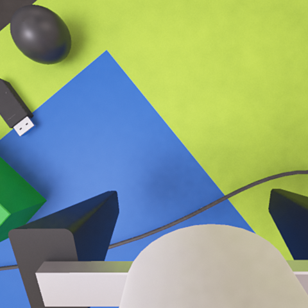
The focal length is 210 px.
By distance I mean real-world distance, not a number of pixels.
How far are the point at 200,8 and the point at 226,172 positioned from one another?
132 millimetres

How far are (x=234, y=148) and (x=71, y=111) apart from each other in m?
0.134

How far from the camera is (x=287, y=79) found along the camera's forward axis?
15.5 centimetres

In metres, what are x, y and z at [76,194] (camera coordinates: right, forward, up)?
(-0.063, 0.177, -0.033)

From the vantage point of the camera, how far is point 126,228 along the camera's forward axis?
0.565 ft

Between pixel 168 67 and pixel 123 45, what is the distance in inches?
1.60

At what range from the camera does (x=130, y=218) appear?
6.75 inches

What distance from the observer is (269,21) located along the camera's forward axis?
156 millimetres

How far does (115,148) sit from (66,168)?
0.043 metres

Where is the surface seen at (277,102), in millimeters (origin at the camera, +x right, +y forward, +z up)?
(97, 156, 40)

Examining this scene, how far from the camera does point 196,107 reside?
0.539 ft

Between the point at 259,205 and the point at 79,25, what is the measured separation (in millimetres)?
204

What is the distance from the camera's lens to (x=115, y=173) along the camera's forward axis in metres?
0.173

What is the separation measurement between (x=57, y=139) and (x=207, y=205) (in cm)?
13.2

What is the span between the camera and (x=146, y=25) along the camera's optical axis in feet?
0.552

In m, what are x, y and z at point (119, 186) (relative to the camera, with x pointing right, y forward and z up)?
(-0.027, 0.172, -0.026)

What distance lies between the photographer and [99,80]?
0.173 metres

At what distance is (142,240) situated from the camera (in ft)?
0.560
